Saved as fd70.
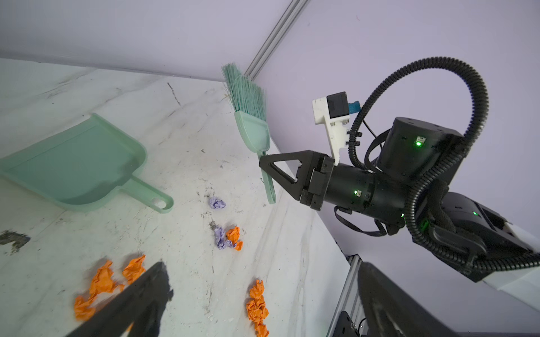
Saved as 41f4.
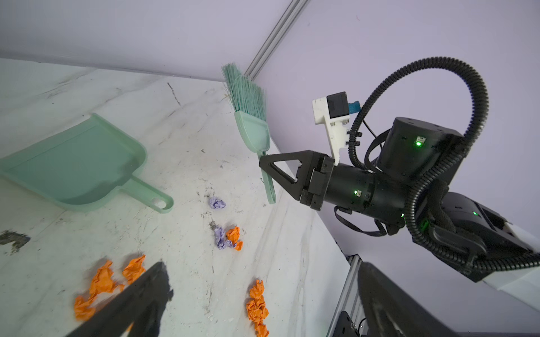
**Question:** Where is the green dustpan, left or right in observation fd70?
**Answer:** left

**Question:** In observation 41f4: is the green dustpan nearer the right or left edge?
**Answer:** left

